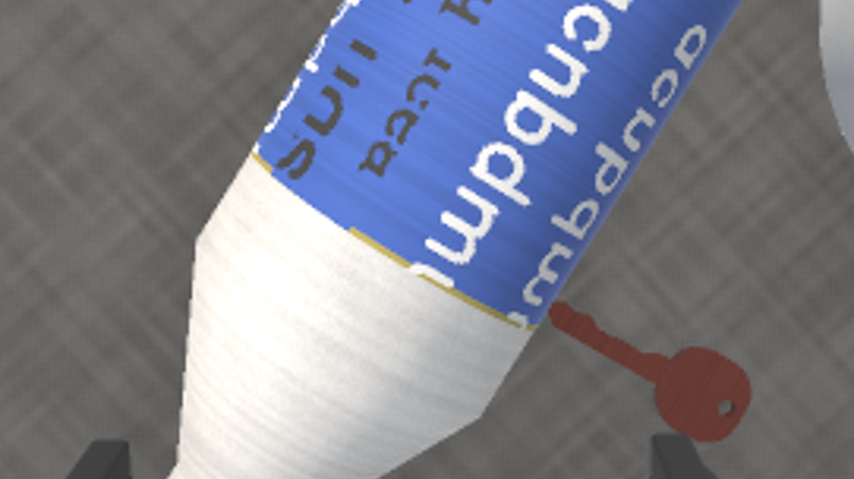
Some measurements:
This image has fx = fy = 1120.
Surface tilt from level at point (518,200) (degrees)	24
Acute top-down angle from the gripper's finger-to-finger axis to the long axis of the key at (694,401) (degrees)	31
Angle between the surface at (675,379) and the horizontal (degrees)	3
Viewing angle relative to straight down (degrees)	7
